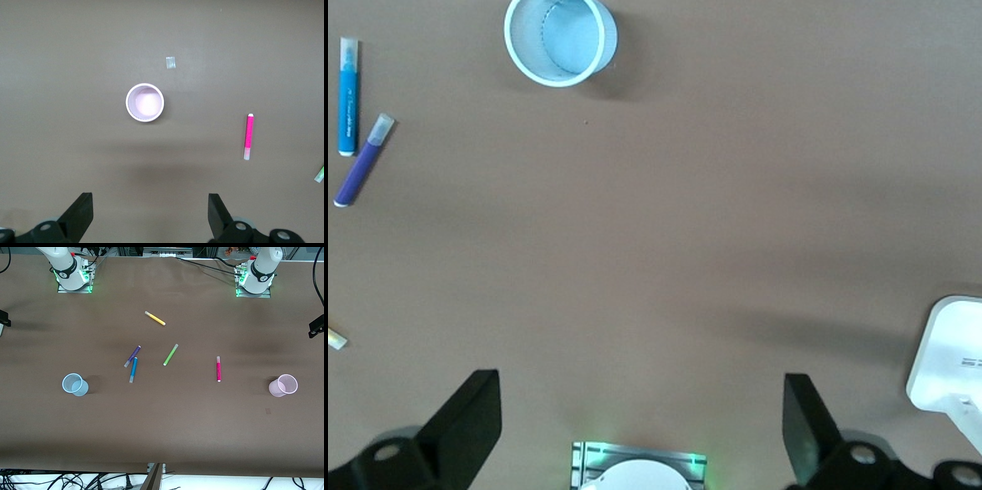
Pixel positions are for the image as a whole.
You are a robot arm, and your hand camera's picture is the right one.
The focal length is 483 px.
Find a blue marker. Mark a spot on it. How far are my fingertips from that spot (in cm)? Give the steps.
Where the fingertips would meet: pixel (647, 383), depth ≈ 16.4 cm
Blue marker: pixel (349, 98), depth ≈ 53.7 cm
Forward = object depth - fingertip depth = 53.7 - 16.4 = 37.3 cm
Right of the fingertips ≈ -36.0 cm
Down from the fingertips ≈ -18.3 cm
Straight-line distance = √(forward² + right² + down²) = √(37.3² + (-36.0)² + (-18.3)²) = 55.0 cm
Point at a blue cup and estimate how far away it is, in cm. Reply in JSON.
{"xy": [558, 31], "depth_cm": 51.2}
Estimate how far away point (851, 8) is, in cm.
50.1
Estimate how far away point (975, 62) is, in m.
0.514
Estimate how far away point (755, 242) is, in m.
0.588
